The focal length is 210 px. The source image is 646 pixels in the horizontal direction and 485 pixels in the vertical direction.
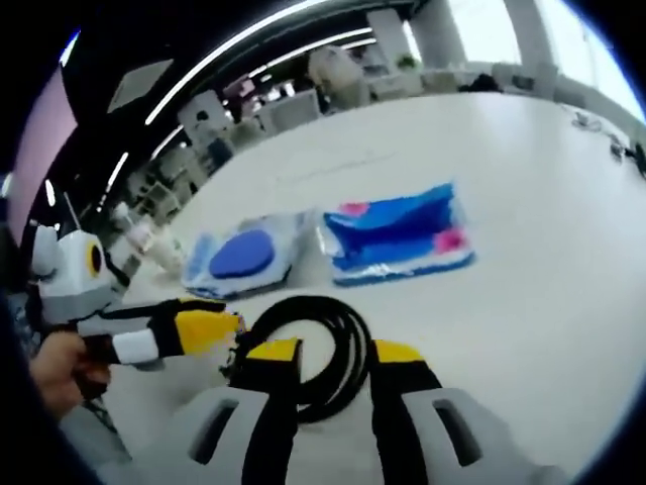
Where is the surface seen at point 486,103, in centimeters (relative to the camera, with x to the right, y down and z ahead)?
(49.7, -46.6, 44.4)

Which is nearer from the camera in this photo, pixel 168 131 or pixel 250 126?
pixel 250 126

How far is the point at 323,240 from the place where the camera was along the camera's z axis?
0.20m

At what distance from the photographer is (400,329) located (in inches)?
5.57

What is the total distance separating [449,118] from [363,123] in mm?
245

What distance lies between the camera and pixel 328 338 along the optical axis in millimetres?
155

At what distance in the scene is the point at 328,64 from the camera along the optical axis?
166.8 centimetres

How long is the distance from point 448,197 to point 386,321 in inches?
4.68

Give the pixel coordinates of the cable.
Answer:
(313,344)

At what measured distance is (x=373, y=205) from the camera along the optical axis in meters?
0.24

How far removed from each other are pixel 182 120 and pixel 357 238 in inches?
231.29

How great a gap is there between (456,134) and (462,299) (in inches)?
13.78

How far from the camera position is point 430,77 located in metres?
2.07

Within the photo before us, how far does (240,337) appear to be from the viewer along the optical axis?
162 mm

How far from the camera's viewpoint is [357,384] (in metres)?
0.12

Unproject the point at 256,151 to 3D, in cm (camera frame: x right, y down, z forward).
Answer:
(-32.5, -40.4, 80.2)

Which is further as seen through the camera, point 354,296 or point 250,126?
point 250,126

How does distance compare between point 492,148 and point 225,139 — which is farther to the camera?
point 225,139
